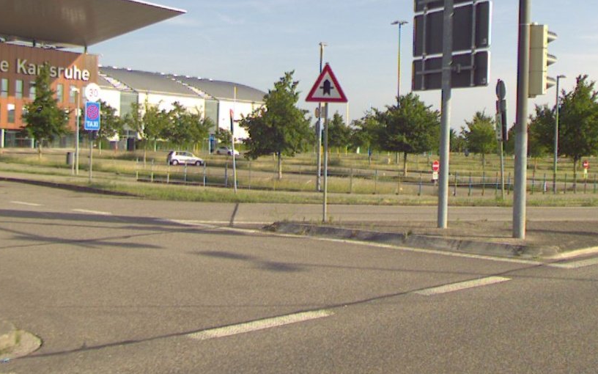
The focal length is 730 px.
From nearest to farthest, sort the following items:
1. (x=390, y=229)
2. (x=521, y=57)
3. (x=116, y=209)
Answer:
(x=521, y=57), (x=390, y=229), (x=116, y=209)

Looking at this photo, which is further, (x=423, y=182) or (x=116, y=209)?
(x=423, y=182)

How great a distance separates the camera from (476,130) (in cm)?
7784

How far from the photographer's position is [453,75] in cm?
1347

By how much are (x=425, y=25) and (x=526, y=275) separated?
21.3ft

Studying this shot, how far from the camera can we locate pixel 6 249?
1049 centimetres

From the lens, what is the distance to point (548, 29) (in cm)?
1192

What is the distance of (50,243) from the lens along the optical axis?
11.2m

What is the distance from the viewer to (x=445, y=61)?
43.3 ft

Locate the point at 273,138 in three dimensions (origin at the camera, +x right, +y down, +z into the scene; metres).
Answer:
(-1.77, -3.25, 50.28)

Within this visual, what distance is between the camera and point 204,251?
35.0ft

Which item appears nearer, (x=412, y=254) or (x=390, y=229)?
(x=412, y=254)

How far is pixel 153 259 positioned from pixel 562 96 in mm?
51215

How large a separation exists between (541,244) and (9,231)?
8893 millimetres

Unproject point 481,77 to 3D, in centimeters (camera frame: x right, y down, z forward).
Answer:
(324, -189, 1302)

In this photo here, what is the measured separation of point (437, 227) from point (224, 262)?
4.78 m

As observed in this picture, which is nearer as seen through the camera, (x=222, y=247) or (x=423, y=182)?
(x=222, y=247)

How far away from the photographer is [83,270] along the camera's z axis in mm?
8788

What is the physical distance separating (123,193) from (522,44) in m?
14.1

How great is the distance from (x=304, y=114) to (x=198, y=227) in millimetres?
37937

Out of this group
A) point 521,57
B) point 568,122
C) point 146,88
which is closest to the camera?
point 521,57

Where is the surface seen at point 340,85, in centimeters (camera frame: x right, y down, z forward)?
(79, -191, 1407)

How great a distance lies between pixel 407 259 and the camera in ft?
33.5
